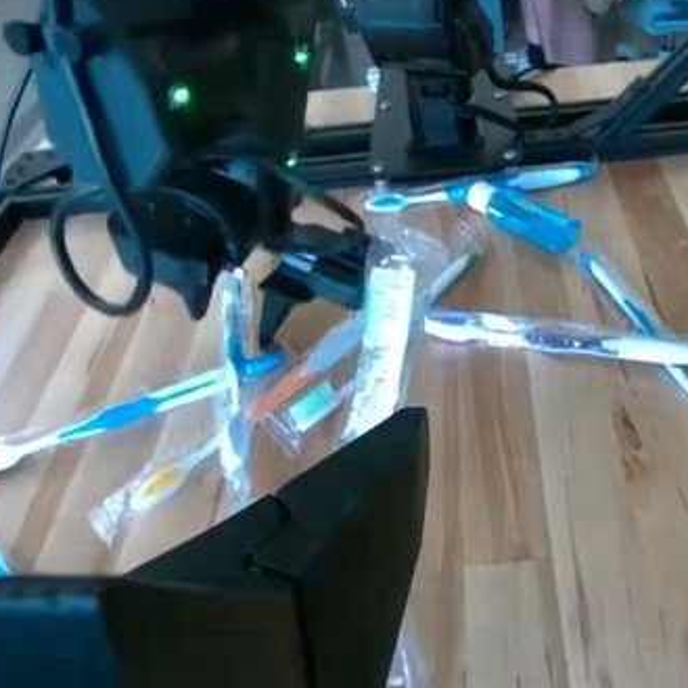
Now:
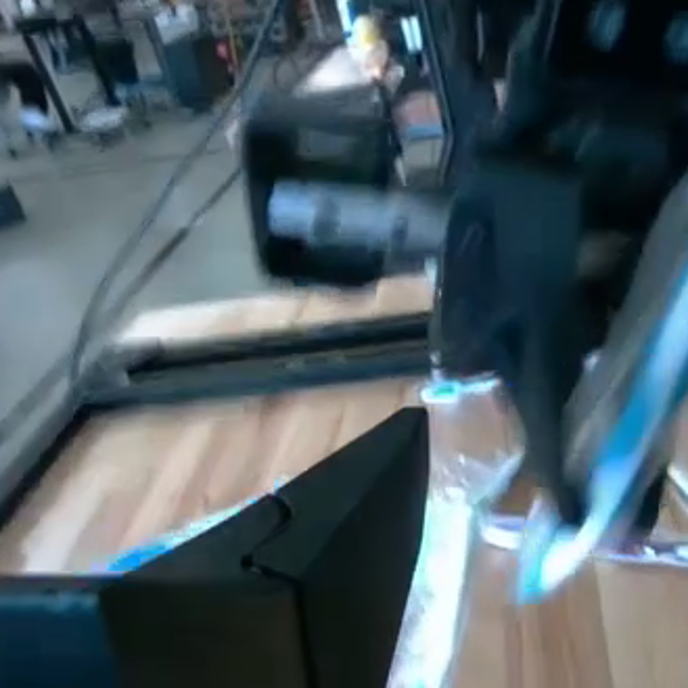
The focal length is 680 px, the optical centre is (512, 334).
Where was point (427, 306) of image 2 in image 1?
[368, 117]
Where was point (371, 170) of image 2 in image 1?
moved
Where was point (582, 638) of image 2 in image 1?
[512, 416]
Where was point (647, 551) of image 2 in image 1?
[574, 344]
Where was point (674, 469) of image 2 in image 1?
[604, 276]
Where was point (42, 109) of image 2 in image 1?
out of view
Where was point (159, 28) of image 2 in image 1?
out of view
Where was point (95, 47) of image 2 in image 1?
out of view
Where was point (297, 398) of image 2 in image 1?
hidden
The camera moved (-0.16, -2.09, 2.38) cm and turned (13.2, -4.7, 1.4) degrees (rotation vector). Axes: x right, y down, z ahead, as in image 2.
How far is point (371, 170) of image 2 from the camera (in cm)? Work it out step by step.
Match in image 1: it moved, so can't triangulate
Depth by eye: about 17.2 cm
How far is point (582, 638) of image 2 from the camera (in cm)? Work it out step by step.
Match in image 1: (512, 416)
Lens distortion: small
With the camera's turn undone = (512, 416) rotated by (-13.2, 4.7, -1.4) degrees = (574, 582)
Disparity in y = 582 - 638 = -56 px
Pixels from centre = 582 - 334 = 248 px
Depth = (focal length * move down - pixels from centre * move ahead) / disparity = (680 * (-2.09) - 248 * 2.38) / (-56) = (-1421.2 - 590.24) / (-56) = -2011.44 / (-56) = 35.9 cm
